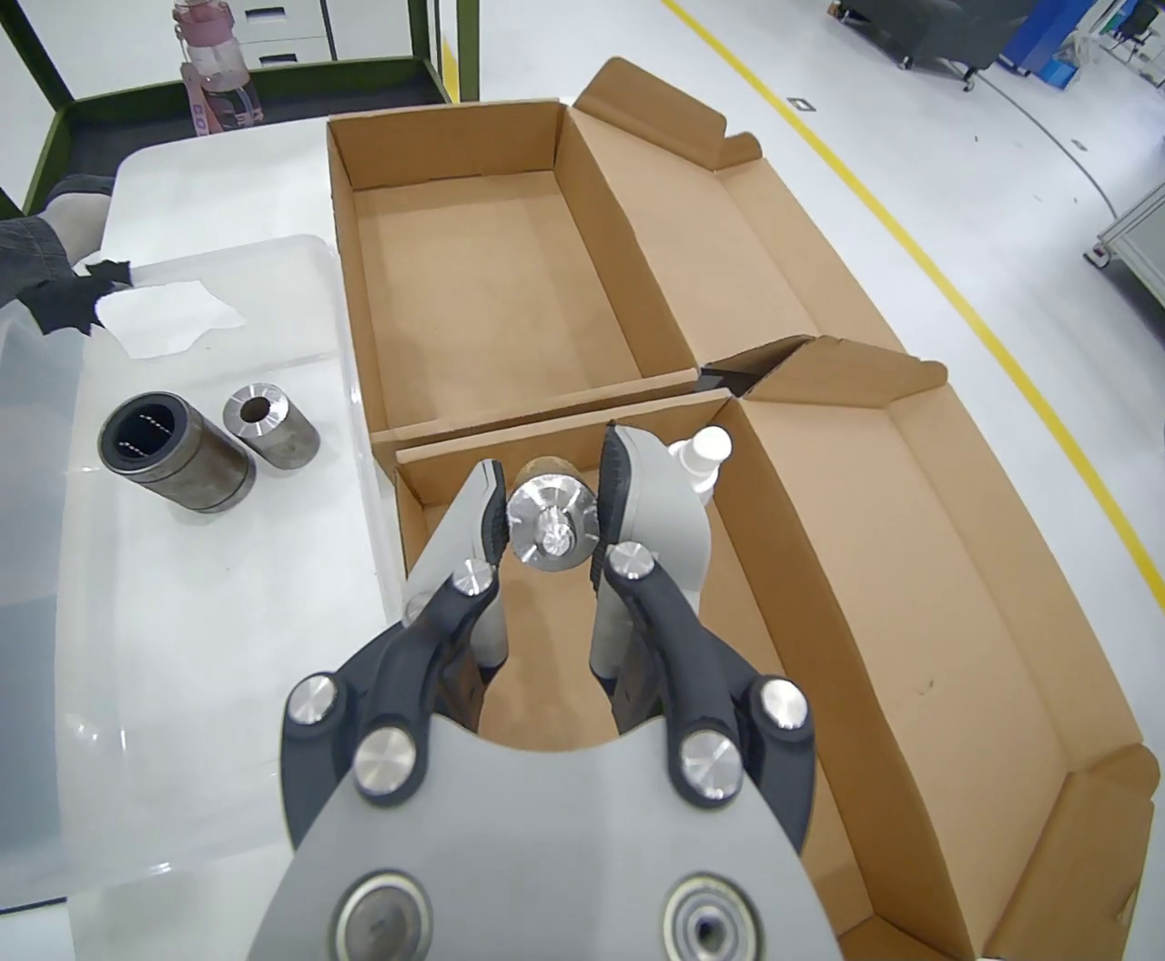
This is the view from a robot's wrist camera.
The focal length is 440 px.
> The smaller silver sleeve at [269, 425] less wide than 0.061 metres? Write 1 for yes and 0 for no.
1
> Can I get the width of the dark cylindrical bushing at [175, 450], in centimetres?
Just about 5.2 centimetres.
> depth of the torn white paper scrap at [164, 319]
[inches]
It's 10.3 inches away.
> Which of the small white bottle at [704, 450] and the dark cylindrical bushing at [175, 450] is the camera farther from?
The dark cylindrical bushing lies farther out.
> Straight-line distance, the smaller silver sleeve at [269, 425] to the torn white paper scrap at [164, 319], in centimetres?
10.3 centimetres or so.
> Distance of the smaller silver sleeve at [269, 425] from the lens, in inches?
It's about 10.1 inches away.
